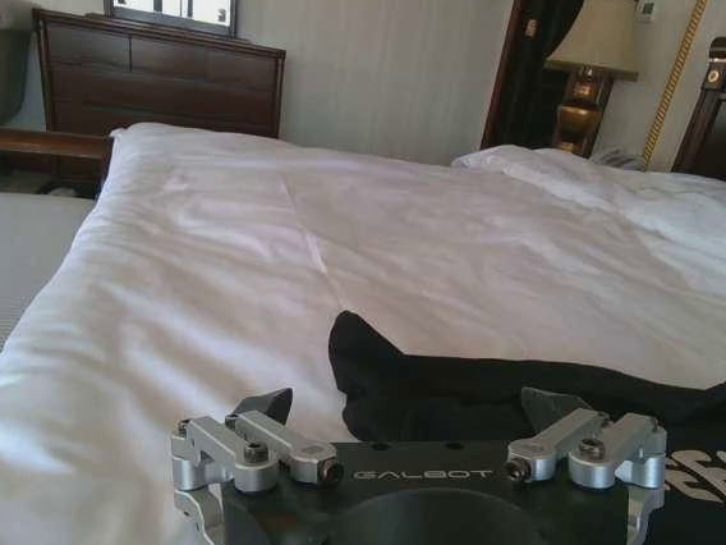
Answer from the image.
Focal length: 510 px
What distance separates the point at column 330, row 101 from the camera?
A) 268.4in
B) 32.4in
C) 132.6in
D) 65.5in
C
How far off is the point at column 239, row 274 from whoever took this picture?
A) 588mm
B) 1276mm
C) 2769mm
A
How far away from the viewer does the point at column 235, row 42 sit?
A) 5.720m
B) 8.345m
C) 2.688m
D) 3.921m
C
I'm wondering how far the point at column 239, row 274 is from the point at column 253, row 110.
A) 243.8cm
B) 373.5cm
A
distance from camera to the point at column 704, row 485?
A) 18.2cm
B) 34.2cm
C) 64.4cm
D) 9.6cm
B
